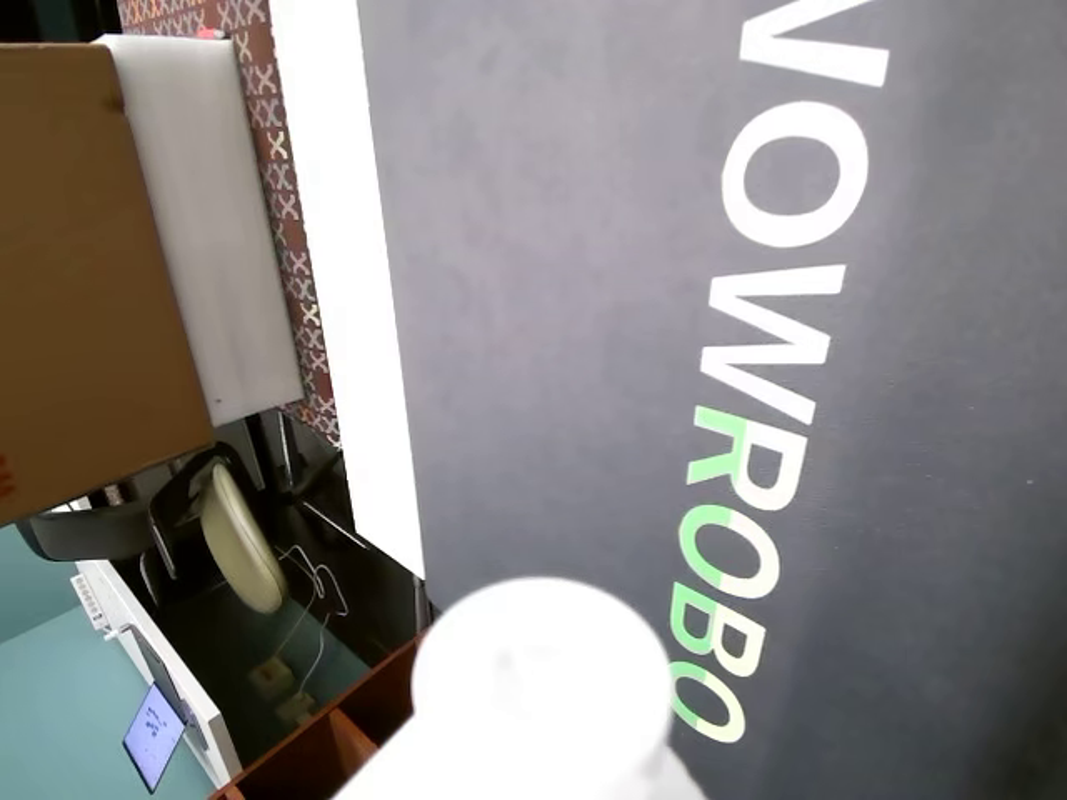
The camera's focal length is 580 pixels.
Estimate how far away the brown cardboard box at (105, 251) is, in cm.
57.2
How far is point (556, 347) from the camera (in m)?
0.251
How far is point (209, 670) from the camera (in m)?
2.381
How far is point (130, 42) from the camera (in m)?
0.533
